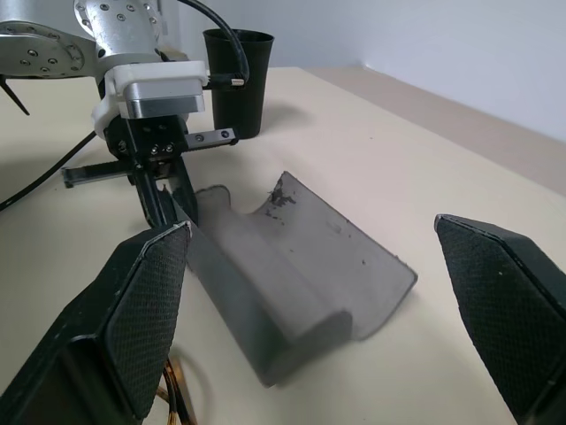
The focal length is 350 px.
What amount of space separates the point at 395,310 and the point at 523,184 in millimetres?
306

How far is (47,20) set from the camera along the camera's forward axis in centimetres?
22.0

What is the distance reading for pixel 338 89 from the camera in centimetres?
69.4

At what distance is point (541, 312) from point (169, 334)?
0.078 meters

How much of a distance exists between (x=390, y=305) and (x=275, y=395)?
9.4 centimetres

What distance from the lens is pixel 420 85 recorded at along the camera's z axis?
2.417ft

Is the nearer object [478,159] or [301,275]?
[301,275]

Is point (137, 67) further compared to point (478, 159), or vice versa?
point (478, 159)

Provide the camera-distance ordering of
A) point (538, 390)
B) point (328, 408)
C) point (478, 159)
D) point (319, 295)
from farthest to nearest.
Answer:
point (478, 159), point (319, 295), point (328, 408), point (538, 390)

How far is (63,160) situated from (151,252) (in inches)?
13.09

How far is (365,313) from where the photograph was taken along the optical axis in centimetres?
23.1

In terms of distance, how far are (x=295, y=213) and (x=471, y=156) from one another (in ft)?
1.065

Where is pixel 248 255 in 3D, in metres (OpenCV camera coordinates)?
(-0.023, 0.034, 0.266)

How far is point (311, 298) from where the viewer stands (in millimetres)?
236

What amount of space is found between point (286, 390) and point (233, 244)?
0.119 metres

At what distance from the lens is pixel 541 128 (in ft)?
1.883

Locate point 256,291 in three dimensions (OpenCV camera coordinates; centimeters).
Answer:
(-1.5, 5.4, 23.7)

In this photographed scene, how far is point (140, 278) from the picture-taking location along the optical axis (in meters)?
0.069

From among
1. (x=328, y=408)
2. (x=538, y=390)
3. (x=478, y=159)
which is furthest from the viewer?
(x=478, y=159)

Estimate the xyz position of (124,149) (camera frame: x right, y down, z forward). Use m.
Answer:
(-0.108, -0.043, 0.243)

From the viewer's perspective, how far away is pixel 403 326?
0.746ft

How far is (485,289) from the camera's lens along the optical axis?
78 millimetres

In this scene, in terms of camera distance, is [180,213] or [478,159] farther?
[478,159]
